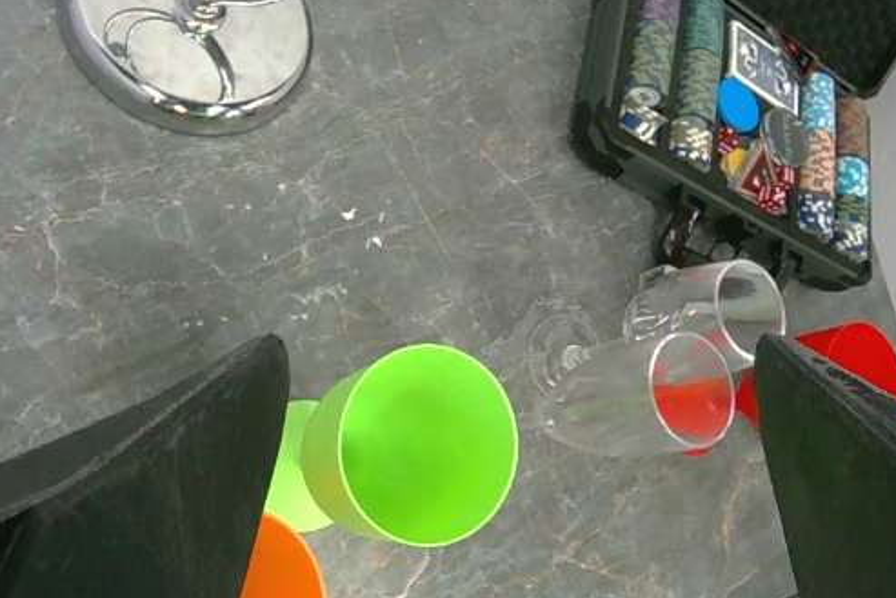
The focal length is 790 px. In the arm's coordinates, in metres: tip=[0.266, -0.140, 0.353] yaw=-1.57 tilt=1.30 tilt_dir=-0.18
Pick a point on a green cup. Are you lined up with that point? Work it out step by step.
Green cup: pixel (413, 426)
Going straight down, the gripper lands at: (184, 483)
Gap right in the image ≈ 0.071 m
Gap up in the image ≈ 0.019 m
Image right, in the arm's axes = (cos(yaw), sin(yaw)) = (cos(-1.57), sin(-1.57)) = (0.001, -1.000)
Image up, in the arm's axes = (-sin(yaw), cos(yaw)) = (1.000, 0.001)
Move = gap right · image right + gap up · image up = 0.071 · (0.001, -1.000) + 0.019 · (1.000, 0.001) = (0.019, -0.071) m
Target = tip + move = (0.266, -0.140) + (0.019, -0.071) = (0.285, -0.211) m
Length of the move = √(0.019² + (-0.071)²) = 0.073 m
Lined up (within 0.02 m)? 0.073 ≥ 0.02, so no
